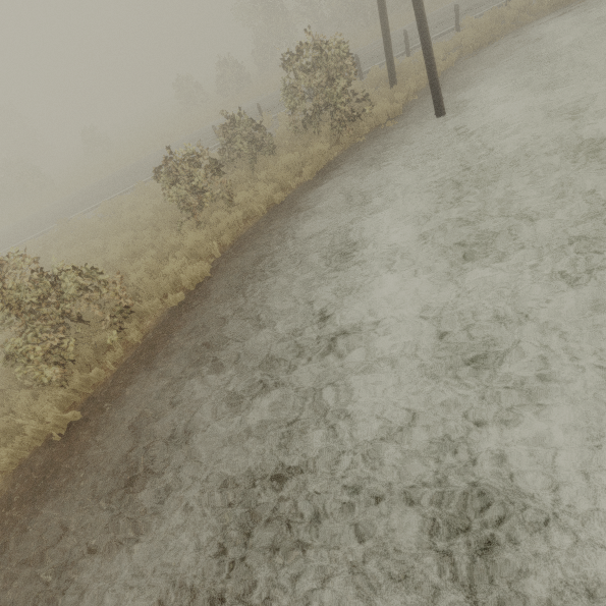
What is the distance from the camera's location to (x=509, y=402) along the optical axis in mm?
3779

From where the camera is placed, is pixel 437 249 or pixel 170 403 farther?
pixel 437 249

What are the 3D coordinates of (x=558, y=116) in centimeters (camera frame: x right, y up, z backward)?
(605, 441, -768)

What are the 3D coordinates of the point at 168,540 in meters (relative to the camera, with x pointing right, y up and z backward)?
(-1.64, -2.90, -4.00)

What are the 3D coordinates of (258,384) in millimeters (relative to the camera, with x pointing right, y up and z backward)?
(-715, -1300, -5215)

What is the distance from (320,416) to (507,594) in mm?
2442

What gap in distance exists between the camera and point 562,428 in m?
3.44

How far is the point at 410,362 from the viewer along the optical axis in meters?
4.57

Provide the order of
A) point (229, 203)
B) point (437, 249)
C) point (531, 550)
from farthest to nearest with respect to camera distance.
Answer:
point (229, 203)
point (437, 249)
point (531, 550)

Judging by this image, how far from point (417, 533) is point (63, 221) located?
19187 mm

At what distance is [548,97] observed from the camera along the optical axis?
8.48 metres

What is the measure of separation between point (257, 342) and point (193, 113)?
29821mm

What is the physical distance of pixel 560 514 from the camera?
9.80 ft

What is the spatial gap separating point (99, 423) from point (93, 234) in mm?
10511

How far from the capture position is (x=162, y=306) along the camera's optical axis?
785 centimetres

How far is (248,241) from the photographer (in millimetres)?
8674

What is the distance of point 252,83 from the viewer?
29113mm

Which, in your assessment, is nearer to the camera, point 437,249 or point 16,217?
point 437,249

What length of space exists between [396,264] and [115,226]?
1043cm

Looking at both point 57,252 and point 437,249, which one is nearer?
point 437,249

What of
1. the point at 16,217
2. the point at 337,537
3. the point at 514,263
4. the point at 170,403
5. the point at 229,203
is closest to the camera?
the point at 337,537

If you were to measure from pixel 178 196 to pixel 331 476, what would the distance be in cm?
835
